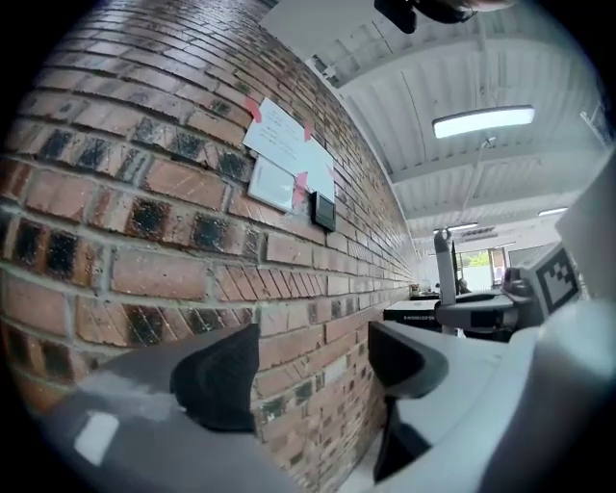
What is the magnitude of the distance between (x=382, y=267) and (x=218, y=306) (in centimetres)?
78.8

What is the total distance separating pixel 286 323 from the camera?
0.796 feet

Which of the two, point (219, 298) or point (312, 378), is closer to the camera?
point (219, 298)

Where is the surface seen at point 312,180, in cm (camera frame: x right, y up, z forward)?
(0.0, 18.5, 35.8)

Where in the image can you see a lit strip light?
[483,122]

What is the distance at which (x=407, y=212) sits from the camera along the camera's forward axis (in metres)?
2.92

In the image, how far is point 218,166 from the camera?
181 mm

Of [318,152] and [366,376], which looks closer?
[318,152]

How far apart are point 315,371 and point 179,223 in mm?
375

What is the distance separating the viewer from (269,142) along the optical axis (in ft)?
0.86

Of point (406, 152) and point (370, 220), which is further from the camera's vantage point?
point (406, 152)

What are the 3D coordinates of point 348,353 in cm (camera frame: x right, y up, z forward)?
(11.3, -31.9, 39.1)

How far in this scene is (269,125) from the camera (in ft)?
0.87

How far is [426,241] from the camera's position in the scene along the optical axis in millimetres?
3964

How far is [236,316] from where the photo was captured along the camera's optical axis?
180 millimetres

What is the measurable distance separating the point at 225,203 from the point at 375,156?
159.0 cm

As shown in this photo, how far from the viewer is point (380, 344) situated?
64mm

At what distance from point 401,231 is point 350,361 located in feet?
6.14
